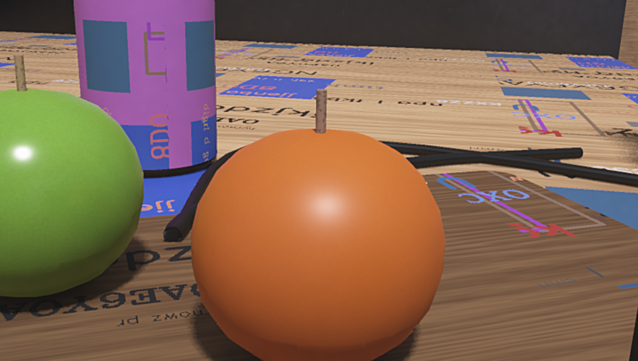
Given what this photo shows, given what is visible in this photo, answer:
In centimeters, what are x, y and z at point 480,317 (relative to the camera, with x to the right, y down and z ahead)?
(4.6, 3.9, 19.8)

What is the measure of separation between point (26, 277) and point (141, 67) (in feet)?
0.49

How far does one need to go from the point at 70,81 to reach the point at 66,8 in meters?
0.56

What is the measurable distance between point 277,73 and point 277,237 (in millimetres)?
587

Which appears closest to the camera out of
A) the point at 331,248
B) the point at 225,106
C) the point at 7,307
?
the point at 331,248

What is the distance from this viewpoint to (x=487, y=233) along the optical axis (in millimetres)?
266

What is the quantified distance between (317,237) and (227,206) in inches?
0.88

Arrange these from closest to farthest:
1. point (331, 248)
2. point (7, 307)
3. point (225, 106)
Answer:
point (331, 248) → point (7, 307) → point (225, 106)

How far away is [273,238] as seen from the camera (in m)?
0.14

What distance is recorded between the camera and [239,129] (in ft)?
1.45

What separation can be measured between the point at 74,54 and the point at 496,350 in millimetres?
771

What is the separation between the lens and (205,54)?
1.079ft

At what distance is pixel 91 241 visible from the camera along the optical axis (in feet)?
0.61

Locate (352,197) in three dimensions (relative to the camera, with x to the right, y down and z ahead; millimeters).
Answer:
(7, 4, 144)

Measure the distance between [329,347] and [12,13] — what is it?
1.16 metres

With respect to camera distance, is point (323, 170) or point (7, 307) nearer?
point (323, 170)

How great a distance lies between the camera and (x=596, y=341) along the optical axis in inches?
7.33

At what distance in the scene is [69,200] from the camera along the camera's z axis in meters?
0.18

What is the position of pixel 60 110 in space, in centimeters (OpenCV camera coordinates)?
(-7.1, -1.9, 18.9)

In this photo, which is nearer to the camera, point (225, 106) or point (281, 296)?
point (281, 296)

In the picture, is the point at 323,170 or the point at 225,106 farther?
the point at 225,106

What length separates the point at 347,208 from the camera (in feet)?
0.47

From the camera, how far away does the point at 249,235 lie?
0.14 metres
